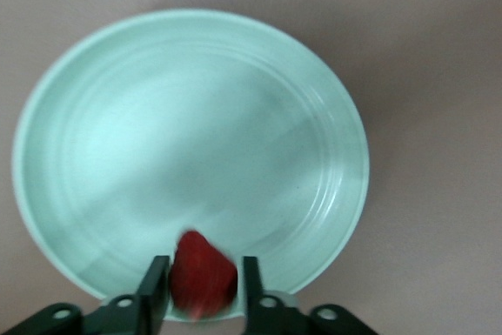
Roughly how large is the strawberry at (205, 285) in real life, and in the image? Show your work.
True span: about 3.0 cm
Edges: (174, 257), (227, 305)
Apparent span = sqrt((227 - 174)^2 + (305 - 257)^2) = 72 px
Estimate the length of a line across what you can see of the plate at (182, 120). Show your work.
True span: about 18.7 cm
Edges: (13, 157), (367, 147)
Apparent span = sqrt((367 - 13)^2 + (157 - 147)^2) = 354 px
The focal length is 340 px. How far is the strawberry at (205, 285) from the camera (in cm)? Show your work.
Distance from the camera = focal length * true span / apparent span = 340 * 3.0 / 72 = 14.2 cm
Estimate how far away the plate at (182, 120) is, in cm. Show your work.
Distance from the camera = focal length * true span / apparent span = 340 * 18.7 / 354 = 18.0 cm
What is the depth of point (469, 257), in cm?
25.5
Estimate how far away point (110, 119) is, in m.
0.193
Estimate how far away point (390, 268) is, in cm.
25.4
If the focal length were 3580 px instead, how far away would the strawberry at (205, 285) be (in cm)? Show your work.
Distance from the camera = focal length * true span / apparent span = 3580 * 3.0 / 72 = 149.2 cm
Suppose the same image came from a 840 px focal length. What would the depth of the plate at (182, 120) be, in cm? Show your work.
Distance from the camera = focal length * true span / apparent span = 840 * 18.7 / 354 = 44.4 cm
